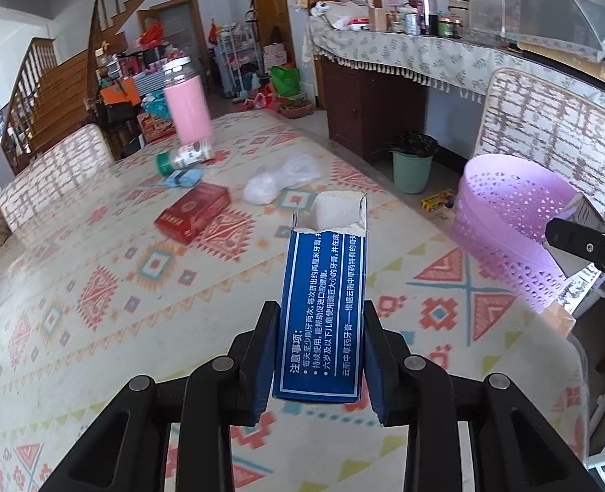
(1) Depth check: which is nearer the camera, pixel (183,43) or pixel (115,387)?
Solution: Closer: pixel (115,387)
(2) Let me know the depth of pixel (101,361).
Solution: Around 8.5 in.
(3) How much more remote from the camera is pixel (547,112) than pixel (347,457)?
Solution: My estimate is 8.2 in.
(4) Say the depth of pixel (186,64).
Solution: Its depth is about 15.5 in.
(5) Could you check if pixel (290,94) is closer to the camera than 250 in? Return a boolean.
Solution: True
